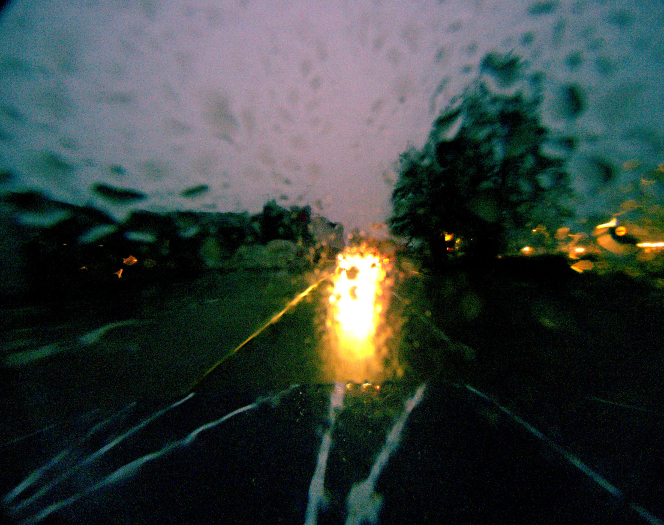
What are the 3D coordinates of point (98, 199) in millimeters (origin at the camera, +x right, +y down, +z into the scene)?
(-27588, -7446, 30306)

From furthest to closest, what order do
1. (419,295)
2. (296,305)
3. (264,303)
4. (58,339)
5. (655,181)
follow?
1. (655,181)
2. (419,295)
3. (296,305)
4. (264,303)
5. (58,339)

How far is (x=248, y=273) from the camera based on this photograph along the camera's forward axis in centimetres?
2593

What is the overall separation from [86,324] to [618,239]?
7091 centimetres

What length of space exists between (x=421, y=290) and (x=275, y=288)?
722 cm

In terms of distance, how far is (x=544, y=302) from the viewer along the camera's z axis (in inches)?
330

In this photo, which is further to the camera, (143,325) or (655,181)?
(655,181)

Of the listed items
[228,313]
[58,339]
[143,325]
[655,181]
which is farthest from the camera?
[655,181]

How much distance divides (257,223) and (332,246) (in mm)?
23864

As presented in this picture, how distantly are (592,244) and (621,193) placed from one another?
46.3 meters

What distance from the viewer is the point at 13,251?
31.8ft

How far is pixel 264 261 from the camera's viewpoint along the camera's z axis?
101 feet

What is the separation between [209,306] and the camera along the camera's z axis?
8.33m

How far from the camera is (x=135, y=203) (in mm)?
35800

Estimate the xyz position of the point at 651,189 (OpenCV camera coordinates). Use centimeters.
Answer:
(2246, -512, 1656)

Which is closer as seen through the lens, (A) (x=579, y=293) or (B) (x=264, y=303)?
(B) (x=264, y=303)

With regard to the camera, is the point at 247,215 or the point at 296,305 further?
the point at 247,215

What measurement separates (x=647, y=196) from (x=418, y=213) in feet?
54.1

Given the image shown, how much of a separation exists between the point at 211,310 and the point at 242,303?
1.17m

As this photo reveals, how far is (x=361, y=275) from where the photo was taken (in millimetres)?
20709

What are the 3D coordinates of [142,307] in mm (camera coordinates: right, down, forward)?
(-6281, 1483, 8486)

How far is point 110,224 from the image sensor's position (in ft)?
39.6

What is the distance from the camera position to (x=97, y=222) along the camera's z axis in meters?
11.4
